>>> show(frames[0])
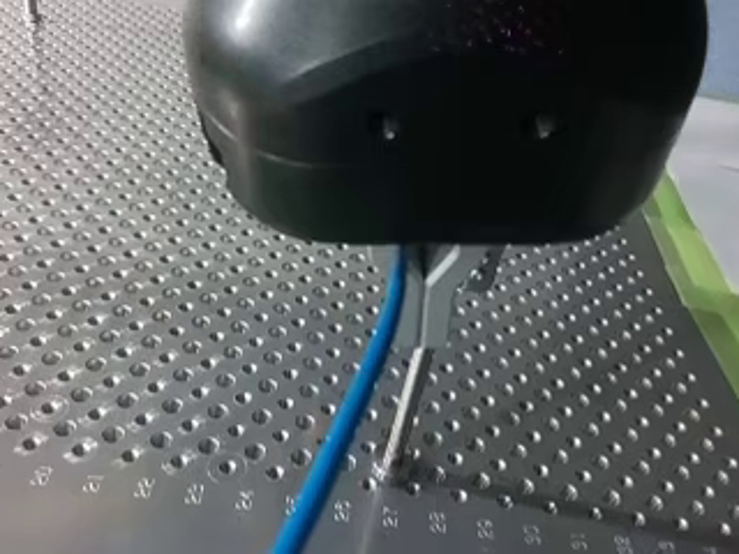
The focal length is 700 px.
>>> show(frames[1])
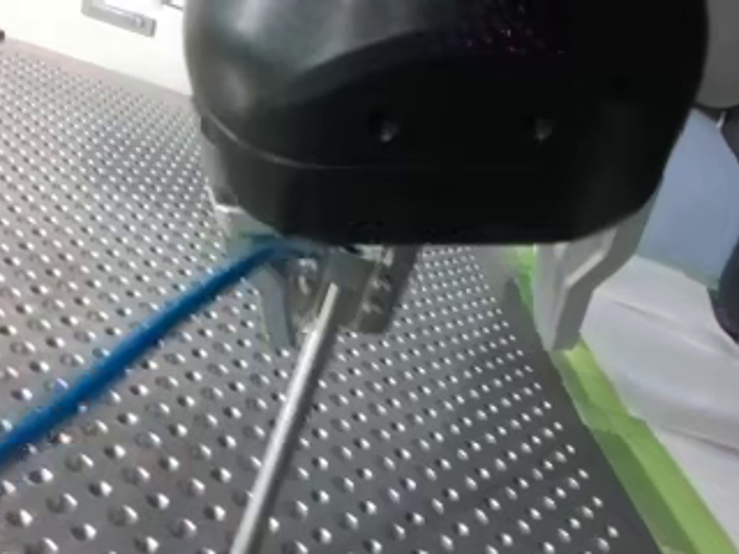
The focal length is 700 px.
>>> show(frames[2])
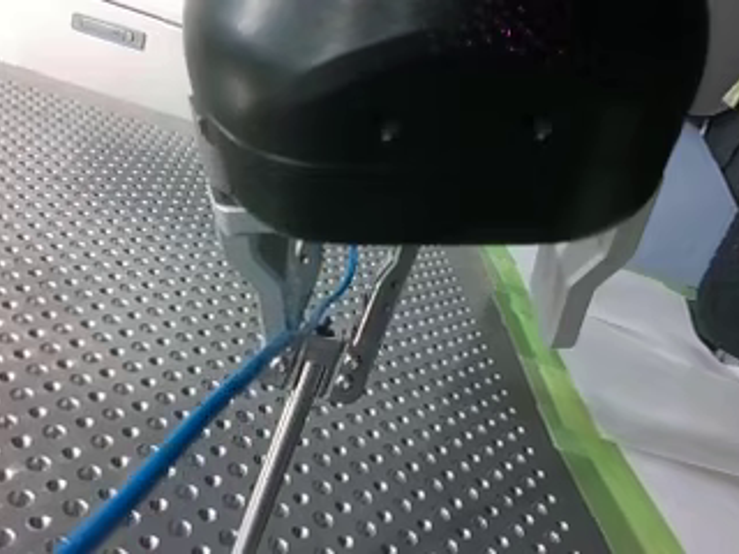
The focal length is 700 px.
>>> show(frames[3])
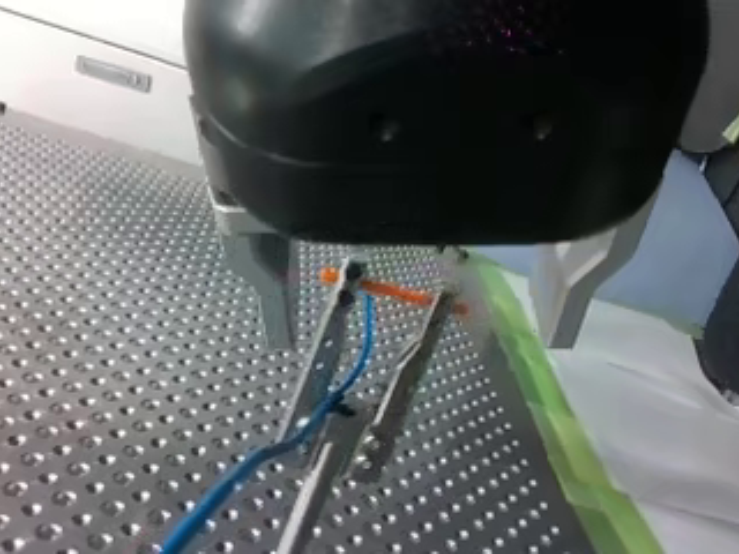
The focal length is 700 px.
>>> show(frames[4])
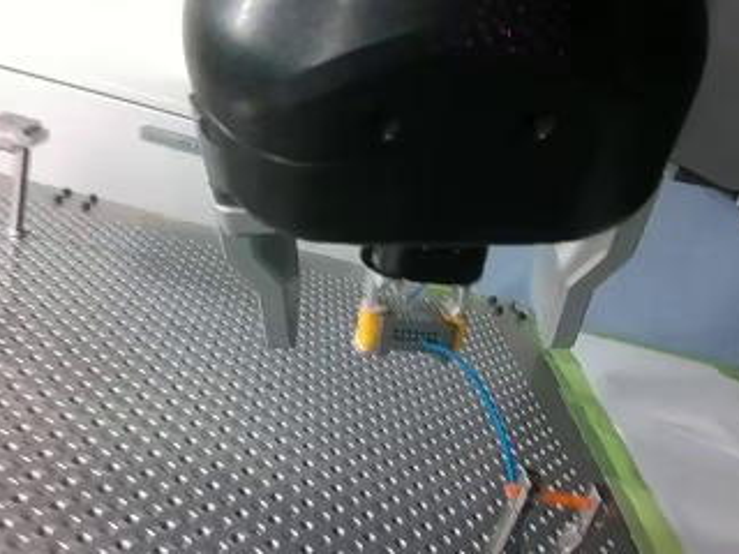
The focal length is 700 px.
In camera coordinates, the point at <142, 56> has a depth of 117 centimetres.
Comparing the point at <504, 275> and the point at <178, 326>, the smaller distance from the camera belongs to the point at <178, 326>.
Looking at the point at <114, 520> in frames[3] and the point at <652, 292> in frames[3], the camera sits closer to the point at <114, 520> in frames[3].
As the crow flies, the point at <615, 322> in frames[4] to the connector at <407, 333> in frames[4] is 71 centimetres.
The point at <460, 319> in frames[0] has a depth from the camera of 40 centimetres.
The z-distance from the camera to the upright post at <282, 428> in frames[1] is 20 centimetres.
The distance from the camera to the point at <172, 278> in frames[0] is 39 centimetres.
